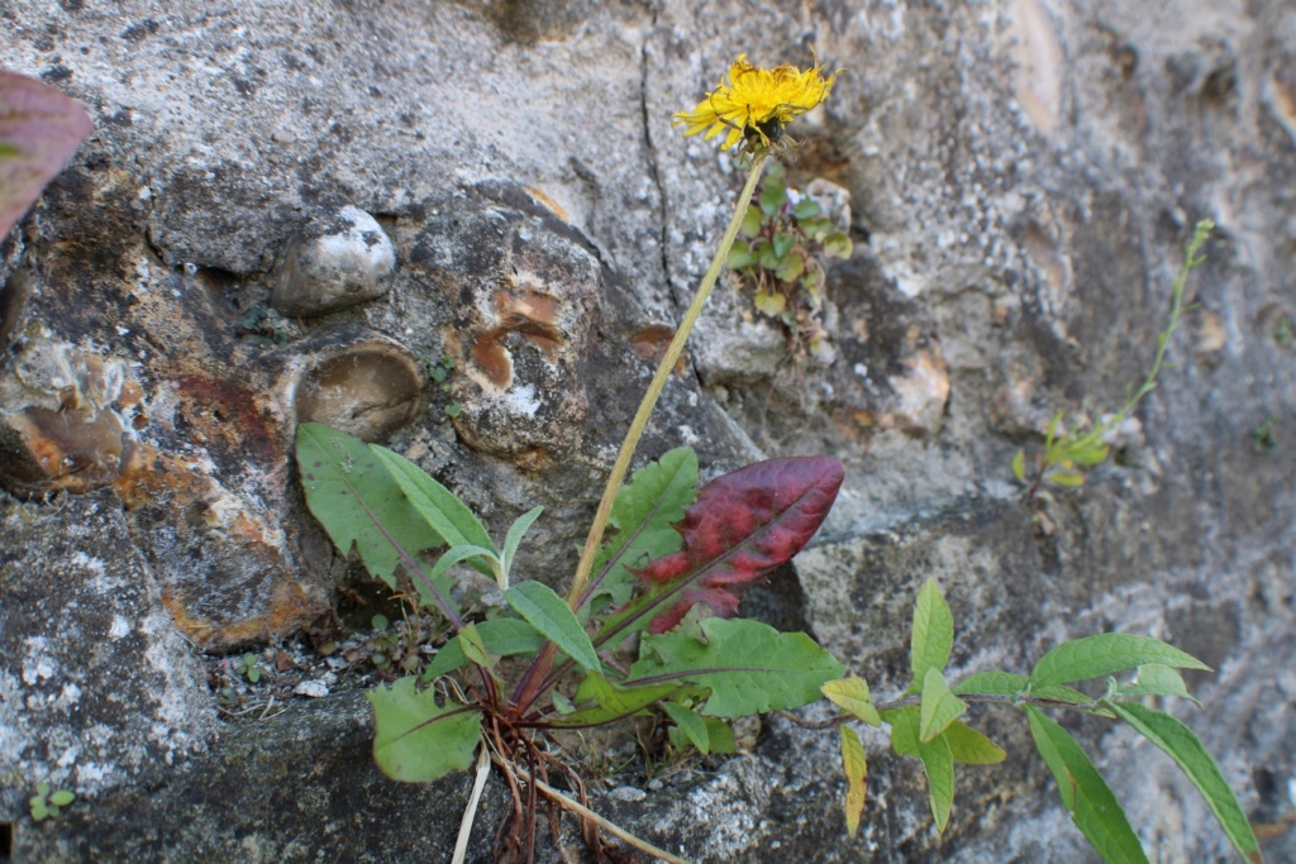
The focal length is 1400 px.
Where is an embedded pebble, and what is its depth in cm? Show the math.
Pixel: (334, 266)
Opposite edges: (274, 305), (385, 233)
Size in the image = sqrt((385 - 274)^2 + (305 - 233)^2) = 132 px
Actual size: about 3.2 cm
Distance from the camera = focal length * actual size / size in the image = 1400 * 3.2 / 132 = 33.9 cm
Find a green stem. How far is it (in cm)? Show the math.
Pixel: (632, 440)
Opposite edges: (519, 712), (763, 153)
Size in the image = sqrt((763 - 519)^2 + (712 - 153)^2) = 610 px
Actual size: about 14.1 cm
Distance from the camera = focal length * actual size / size in the image = 1400 * 14.1 / 610 = 32.4 cm
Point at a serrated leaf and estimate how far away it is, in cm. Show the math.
Pixel: (739, 534)
Opposite edges: (635, 616), (832, 459)
Size in the image = sqrt((832 - 635)^2 + (616 - 459)^2) = 252 px
Actual size: about 6.2 cm
Distance from the camera = focal length * actual size / size in the image = 1400 * 6.2 / 252 = 34.4 cm
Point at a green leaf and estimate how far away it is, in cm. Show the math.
Pixel: (739, 664)
Opposite edges: (638, 659), (841, 676)
Size in the image = sqrt((841 - 638)^2 + (676 - 659)^2) = 204 px
Actual size: about 4.7 cm
Distance from the camera = focal length * actual size / size in the image = 1400 * 4.7 / 204 = 32.3 cm
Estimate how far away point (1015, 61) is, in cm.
48.2
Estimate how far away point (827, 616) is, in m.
0.383
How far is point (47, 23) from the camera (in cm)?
33.2
